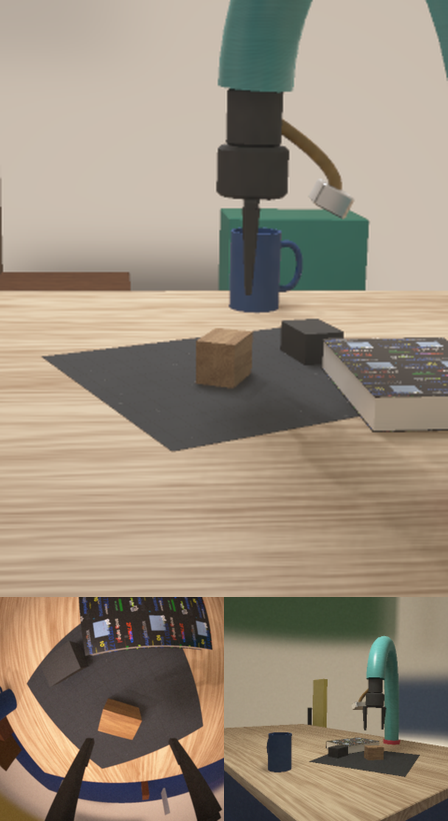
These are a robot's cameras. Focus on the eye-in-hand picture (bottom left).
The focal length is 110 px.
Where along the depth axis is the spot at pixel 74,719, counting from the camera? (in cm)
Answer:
Around 23.4 centimeters.
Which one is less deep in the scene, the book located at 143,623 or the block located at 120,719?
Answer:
Going with the book.
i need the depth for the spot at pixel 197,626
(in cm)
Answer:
Estimated at 8.9 centimeters.
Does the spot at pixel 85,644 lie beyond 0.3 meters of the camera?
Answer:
No
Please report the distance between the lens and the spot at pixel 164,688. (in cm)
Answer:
The depth is 17.7 centimeters.
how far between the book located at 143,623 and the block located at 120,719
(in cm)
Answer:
Roughly 14.7 centimeters.
